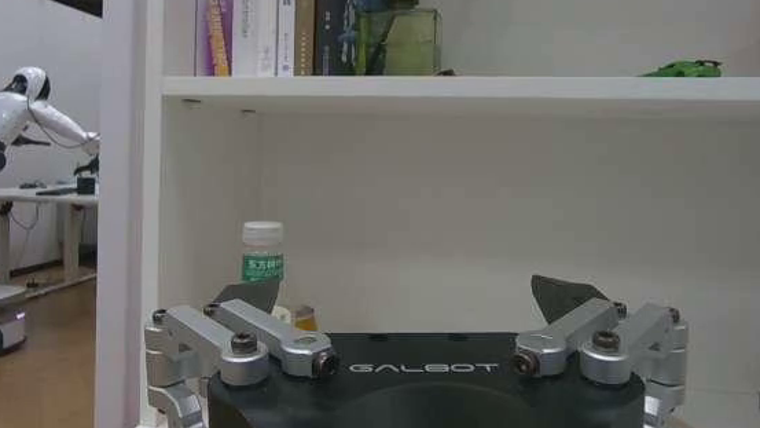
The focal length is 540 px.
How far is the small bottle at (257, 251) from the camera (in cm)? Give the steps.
Physical size ~ 3.7 cm
Opposite edges: (243, 251), (282, 251)
Apparent size = 282 - 243 = 39 px
Depth = focal length * physical size / apparent size = 540 * 3.7 / 39 = 51.2 cm
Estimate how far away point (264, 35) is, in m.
0.56
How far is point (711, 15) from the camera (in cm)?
64.4
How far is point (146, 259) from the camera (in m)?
0.53
